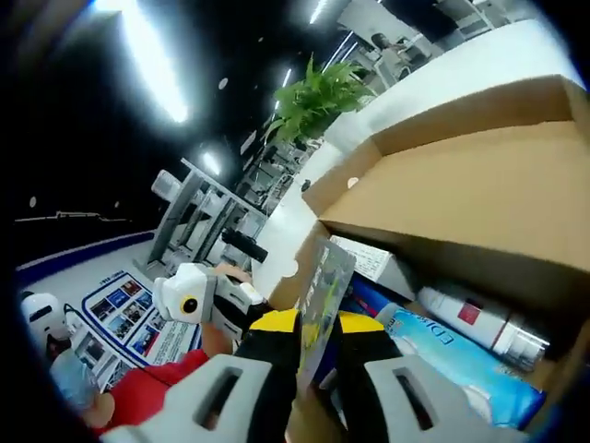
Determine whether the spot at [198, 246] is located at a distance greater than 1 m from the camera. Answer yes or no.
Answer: Yes
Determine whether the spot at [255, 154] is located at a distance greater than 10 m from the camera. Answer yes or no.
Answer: No
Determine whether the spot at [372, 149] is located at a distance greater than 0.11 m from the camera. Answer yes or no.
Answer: Yes
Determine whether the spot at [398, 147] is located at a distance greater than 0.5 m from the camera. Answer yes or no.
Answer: No
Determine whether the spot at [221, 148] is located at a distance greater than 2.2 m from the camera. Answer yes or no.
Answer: Yes
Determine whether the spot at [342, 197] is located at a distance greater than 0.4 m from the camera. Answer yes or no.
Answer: No
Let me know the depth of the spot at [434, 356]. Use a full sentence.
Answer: By my estimate, the spot at [434, 356] is 0.079 m from the camera.
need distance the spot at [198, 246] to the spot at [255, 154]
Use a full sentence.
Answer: The distance of the spot at [198, 246] from the spot at [255, 154] is about 4.520 m.
